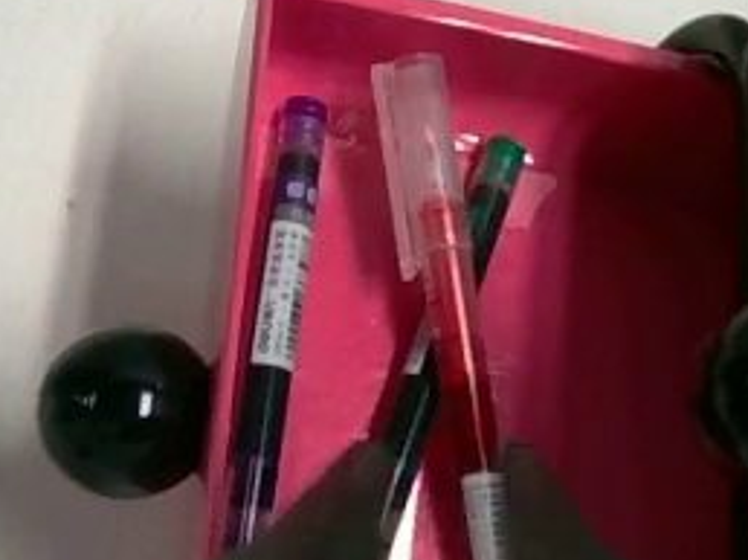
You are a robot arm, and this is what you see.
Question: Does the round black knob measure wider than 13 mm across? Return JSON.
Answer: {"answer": true}

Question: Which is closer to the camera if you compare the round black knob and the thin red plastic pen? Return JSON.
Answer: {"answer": "round black knob"}

